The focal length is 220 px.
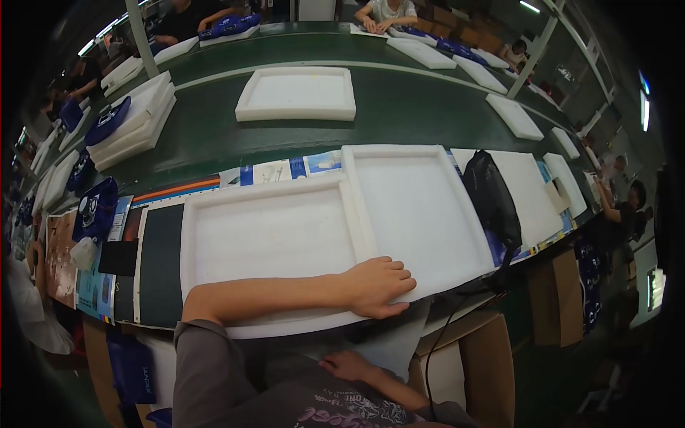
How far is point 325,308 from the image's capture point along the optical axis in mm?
306

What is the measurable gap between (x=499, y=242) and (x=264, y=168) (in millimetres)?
634

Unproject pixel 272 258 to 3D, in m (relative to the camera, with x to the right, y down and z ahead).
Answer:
(-0.119, 0.071, 0.378)

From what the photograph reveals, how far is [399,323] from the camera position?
588 mm

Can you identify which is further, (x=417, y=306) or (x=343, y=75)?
(x=343, y=75)

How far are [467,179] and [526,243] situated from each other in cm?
28.3

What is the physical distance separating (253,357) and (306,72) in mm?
980

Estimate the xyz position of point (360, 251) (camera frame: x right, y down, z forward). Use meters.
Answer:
(0.039, 0.059, 0.389)

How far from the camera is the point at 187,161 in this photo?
479 millimetres

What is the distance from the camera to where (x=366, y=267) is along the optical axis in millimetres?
339

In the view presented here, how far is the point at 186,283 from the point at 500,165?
84.3 cm

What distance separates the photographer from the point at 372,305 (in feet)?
1.030

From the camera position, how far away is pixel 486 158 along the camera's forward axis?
53.5cm

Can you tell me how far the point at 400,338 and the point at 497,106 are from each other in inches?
46.78

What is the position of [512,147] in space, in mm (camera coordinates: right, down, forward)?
(769, -315, 698)

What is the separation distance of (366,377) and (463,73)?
5.192 ft

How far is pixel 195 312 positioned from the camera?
0.246 meters

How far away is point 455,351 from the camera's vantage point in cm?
84.8

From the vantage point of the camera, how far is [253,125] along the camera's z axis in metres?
0.567
